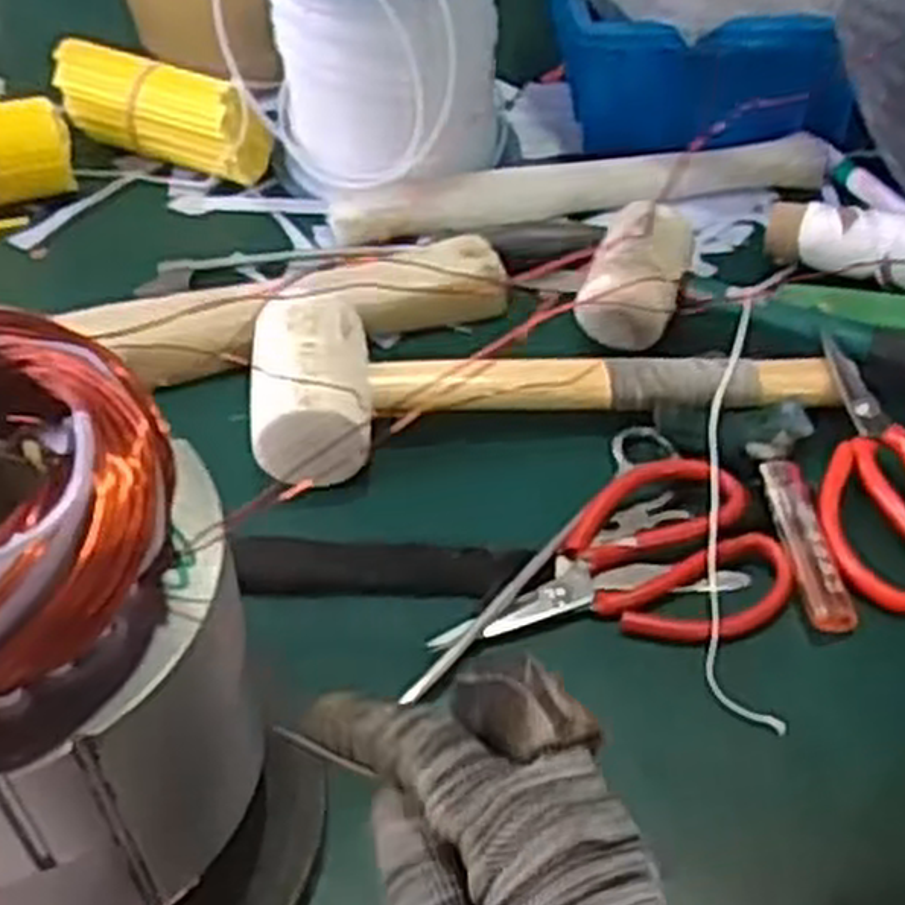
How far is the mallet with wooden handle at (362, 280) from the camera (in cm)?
60.0
